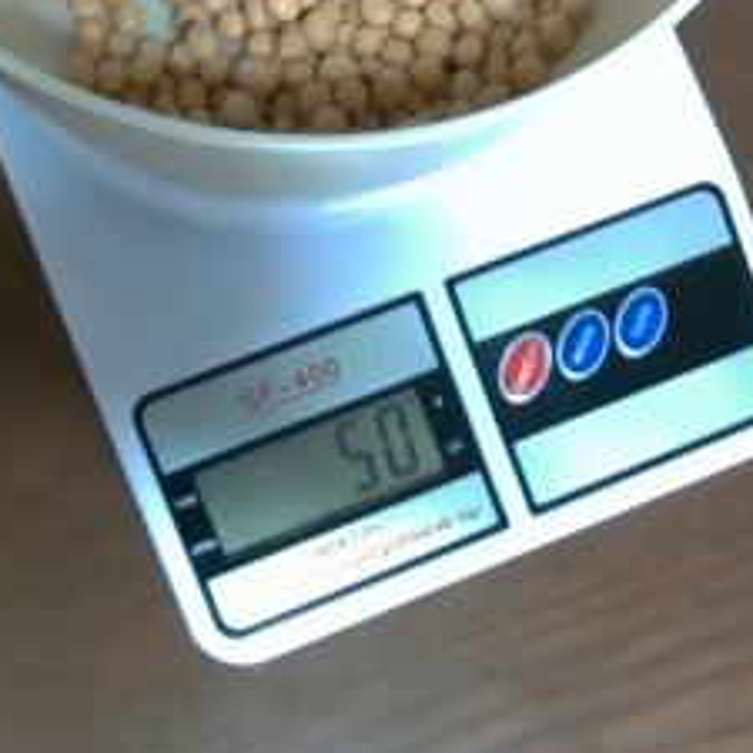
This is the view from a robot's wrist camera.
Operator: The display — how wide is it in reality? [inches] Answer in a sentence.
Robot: Width-wise, the display comes in at 0.8 inches.
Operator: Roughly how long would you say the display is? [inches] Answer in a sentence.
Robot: Physically, the display is about 2.0 inches in length.
